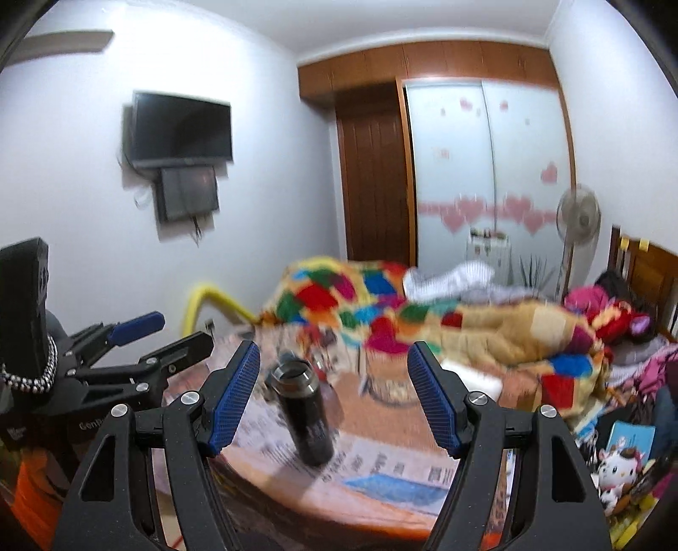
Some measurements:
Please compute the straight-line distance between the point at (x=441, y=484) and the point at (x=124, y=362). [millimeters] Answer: around 1417 millimeters
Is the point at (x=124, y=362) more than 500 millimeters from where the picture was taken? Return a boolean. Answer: true
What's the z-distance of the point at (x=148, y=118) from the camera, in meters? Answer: around 0.891 meters
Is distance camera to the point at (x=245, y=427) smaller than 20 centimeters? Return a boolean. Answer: false
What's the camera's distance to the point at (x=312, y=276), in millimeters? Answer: around 1140 millimeters
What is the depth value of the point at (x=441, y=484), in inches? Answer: around 11.2 inches
